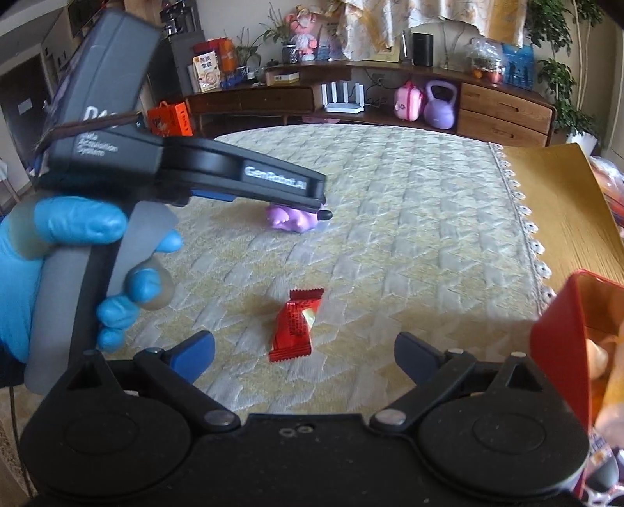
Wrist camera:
Any idea how far pixel (399,220) is from pixel (212,223)?
a. 201 mm b. 111 mm c. 62 mm d. 34 mm
a
How far from the camera would you say pixel (431,396) is?
a. 42 mm b. 63 mm
b
Roughly how far is pixel (132,169) from pixel (462,43) in the actual scene?
a. 3180 mm b. 5329 mm c. 8929 mm d. 1898 mm
d
What is the depth value of pixel (132,169)?
a. 382 mm b. 192 mm c. 97 mm
c
How far back is pixel (462,43) relative to pixel (212,223), as seen by the camera?
a. 815 mm b. 1341 mm c. 2204 mm
a
